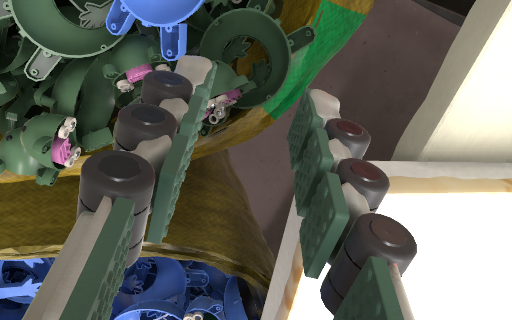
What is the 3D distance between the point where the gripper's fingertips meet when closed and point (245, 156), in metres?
0.892

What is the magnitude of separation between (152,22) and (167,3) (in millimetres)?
20

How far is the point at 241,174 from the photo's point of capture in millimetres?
1066

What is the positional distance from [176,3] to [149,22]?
2.4cm

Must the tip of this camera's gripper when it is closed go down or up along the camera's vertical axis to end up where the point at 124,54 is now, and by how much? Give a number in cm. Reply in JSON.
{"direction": "up", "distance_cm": 6.4}

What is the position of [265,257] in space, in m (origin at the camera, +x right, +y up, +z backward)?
(0.011, -0.108, -0.493)

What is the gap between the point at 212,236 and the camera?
43.8cm

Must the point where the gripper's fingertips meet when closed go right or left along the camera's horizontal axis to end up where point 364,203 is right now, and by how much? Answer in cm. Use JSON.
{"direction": "right", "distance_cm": 2.8}

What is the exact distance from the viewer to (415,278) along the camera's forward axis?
24.9 cm

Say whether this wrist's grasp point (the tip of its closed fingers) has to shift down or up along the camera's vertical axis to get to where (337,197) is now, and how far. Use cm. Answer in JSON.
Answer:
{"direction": "down", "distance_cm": 2.0}

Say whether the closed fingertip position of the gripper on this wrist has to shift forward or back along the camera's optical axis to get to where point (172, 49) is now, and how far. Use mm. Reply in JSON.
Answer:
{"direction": "forward", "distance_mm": 149}

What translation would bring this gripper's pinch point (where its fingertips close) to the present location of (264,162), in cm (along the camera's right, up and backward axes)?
(2.2, -1.7, -91.6)

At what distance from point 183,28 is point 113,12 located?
0.182ft

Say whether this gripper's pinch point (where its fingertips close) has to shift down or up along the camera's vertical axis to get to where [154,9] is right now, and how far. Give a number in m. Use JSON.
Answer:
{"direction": "up", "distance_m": 0.092}

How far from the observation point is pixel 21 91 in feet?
1.257

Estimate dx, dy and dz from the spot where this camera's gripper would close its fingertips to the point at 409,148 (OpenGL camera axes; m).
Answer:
(0.087, -0.005, -0.101)

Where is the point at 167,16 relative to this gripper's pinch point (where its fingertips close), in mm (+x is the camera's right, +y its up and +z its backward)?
(-58, 85, -151)

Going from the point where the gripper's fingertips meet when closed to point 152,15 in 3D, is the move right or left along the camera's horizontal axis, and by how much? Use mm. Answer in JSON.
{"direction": "left", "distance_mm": 69}

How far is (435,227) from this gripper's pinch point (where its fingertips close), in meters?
0.132

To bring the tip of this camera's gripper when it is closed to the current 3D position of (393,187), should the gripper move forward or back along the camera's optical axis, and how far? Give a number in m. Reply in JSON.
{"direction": "forward", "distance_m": 0.061}
